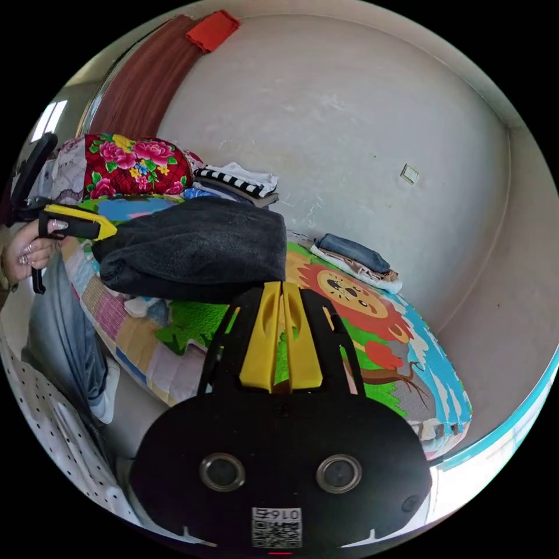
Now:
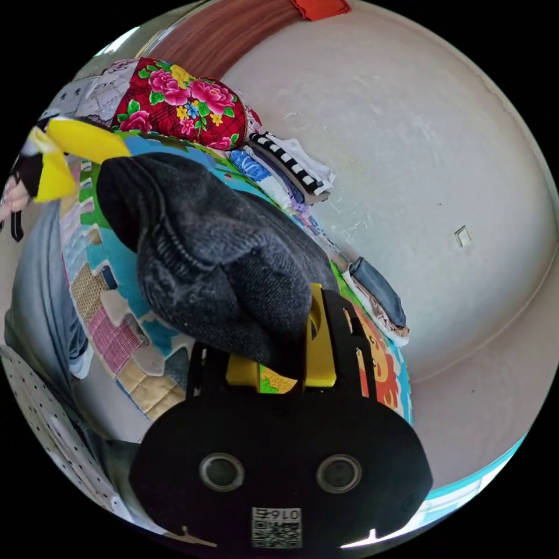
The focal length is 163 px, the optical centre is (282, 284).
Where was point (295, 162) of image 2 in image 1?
[236, 179]
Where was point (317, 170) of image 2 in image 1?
[259, 178]
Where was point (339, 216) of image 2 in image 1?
[294, 209]
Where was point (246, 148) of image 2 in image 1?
[194, 184]
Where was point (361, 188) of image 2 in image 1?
[302, 177]
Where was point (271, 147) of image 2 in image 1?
[212, 174]
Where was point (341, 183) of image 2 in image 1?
[284, 181]
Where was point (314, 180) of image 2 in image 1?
[255, 186]
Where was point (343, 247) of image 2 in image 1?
[309, 234]
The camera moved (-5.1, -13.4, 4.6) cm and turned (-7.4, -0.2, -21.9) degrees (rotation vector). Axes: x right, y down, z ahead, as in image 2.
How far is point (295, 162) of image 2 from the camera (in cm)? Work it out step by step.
Match in image 1: (236, 179)
Lens distortion: too large to triangulate
Depth ≈ 53.0 cm
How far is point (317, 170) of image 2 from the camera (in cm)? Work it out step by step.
Match in image 1: (259, 178)
Lens distortion: too large to triangulate
Depth ≈ 67.4 cm
